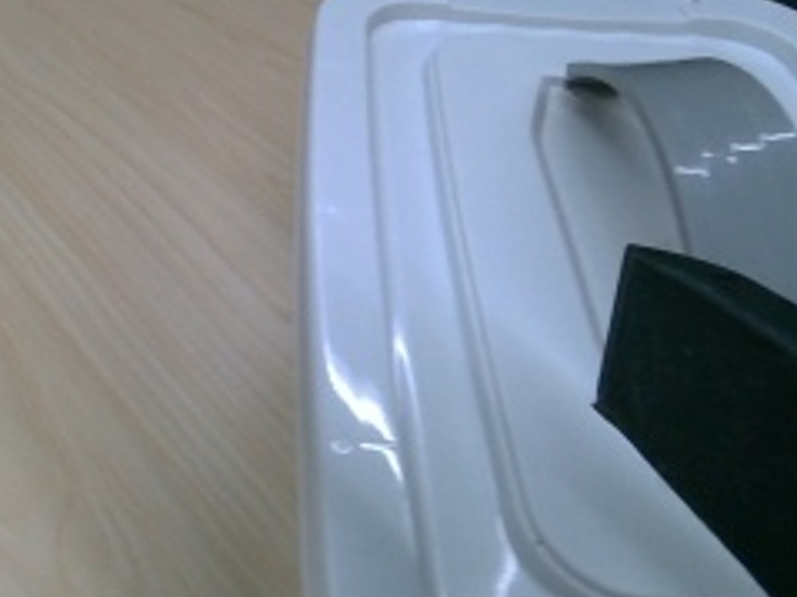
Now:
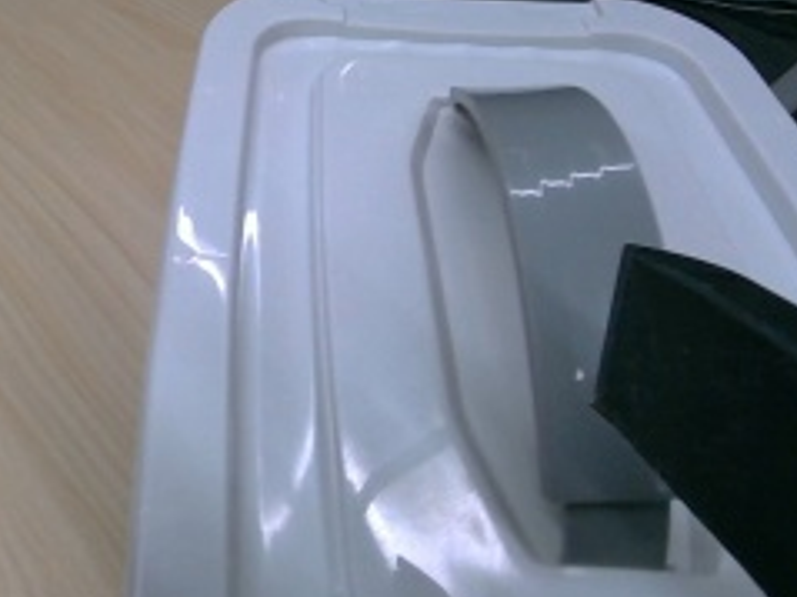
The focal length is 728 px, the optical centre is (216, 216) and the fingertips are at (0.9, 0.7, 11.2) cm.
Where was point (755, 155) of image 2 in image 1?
out of view
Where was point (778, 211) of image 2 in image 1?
out of view
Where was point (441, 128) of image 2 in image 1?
[555, 105]
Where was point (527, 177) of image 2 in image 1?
[688, 148]
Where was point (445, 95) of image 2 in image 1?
[557, 72]
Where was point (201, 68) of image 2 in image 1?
[319, 45]
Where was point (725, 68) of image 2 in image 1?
out of view
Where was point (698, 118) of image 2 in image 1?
out of view
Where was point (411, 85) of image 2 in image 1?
[520, 64]
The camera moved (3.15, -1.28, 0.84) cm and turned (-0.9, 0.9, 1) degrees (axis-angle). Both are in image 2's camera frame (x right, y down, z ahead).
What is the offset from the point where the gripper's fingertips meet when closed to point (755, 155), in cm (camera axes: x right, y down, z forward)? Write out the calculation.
In image 1: out of view, so can't triangulate
Depth ≈ 19.5 cm
Right of the camera ≈ 14.6 cm
Down from the camera ≈ -1.7 cm
From the fingertips = (right, down, depth) - fingertips = (14.6, -1.7, 19.5) - (0.9, 0.7, 11.2) = (13.7, -2.4, 8.3) cm
Between the fingers? no
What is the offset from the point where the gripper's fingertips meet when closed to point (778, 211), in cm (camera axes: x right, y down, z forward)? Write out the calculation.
In image 1: out of view, so can't triangulate
Depth ≈ 18.6 cm
Right of the camera = (x - centre x) * depth / focal length = (778 - 216) * 18.6 / 728 = 14.4 cm
Down from the camera = (y - centre y) * depth / focal length = (211 - 216) * 18.6 / 728 = -0.1 cm
From the fingertips = (right, down, depth) - fingertips = (14.4, -0.1, 18.6) - (0.9, 0.7, 11.2) = (13.5, -0.8, 7.4) cm
Between the fingers? no
